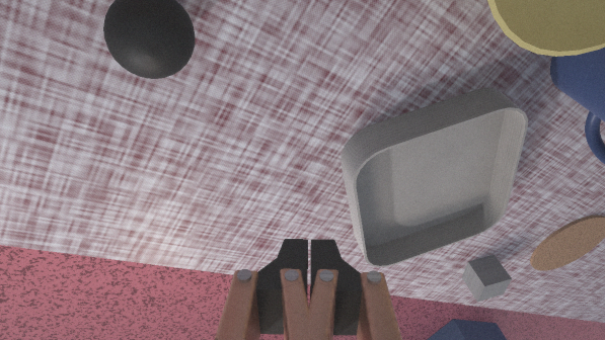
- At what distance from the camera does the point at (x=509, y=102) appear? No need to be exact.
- 28 cm or so.
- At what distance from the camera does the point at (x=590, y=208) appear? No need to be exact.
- 46 cm or so.
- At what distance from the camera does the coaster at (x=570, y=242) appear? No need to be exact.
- 49 cm or so.
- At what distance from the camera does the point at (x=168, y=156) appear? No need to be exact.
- 26 cm or so.
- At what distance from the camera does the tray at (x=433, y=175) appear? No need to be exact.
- 34 cm or so.
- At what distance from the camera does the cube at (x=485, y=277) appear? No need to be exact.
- 45 cm or so.
